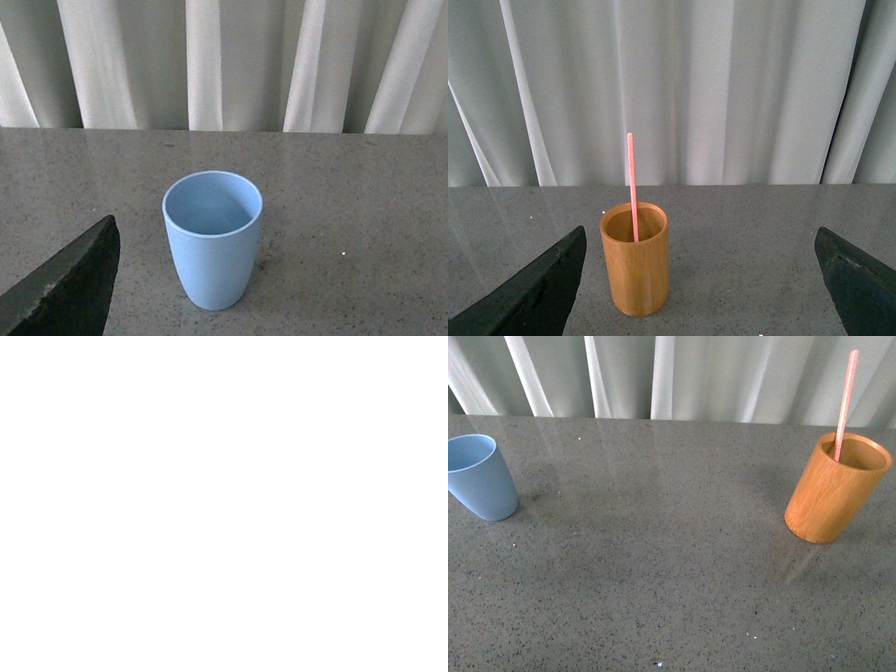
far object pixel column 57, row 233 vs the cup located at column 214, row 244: Pixel column 57, row 233.
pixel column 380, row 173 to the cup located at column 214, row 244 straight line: 313 mm.
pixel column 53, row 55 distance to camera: 604 mm.
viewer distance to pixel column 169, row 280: 423 mm.
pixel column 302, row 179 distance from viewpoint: 542 mm.
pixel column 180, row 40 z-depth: 577 mm.
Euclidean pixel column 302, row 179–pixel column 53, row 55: 371 mm.
